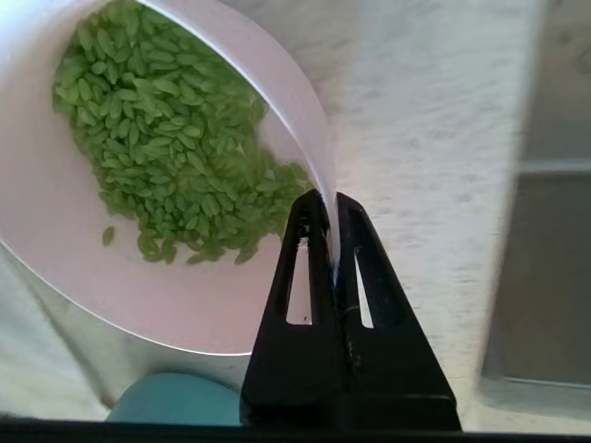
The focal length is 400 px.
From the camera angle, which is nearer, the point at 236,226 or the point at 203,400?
the point at 236,226

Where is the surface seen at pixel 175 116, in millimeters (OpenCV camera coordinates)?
(-47, -41, 155)

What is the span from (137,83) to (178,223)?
0.065m

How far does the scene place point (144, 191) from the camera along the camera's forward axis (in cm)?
18.0

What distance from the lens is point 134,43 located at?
0.145 meters

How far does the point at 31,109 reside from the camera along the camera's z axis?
15.9cm

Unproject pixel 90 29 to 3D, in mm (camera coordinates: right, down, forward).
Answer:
(-76, -71, 146)

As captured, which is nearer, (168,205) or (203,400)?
(168,205)

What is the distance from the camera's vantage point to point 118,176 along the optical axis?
17.7cm

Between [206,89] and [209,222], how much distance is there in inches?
2.37

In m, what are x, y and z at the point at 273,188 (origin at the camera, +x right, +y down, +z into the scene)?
(-0.009, -0.013, 0.164)

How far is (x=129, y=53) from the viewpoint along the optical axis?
0.481 feet

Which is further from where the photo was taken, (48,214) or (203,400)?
(203,400)

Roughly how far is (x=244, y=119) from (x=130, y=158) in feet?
0.182

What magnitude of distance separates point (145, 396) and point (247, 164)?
0.603 ft

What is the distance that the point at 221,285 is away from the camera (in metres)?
0.183

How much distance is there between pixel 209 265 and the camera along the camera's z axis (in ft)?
0.617

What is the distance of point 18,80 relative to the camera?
150mm

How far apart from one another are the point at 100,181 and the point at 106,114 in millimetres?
36

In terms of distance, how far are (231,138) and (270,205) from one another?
0.105 feet

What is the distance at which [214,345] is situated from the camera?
168 millimetres
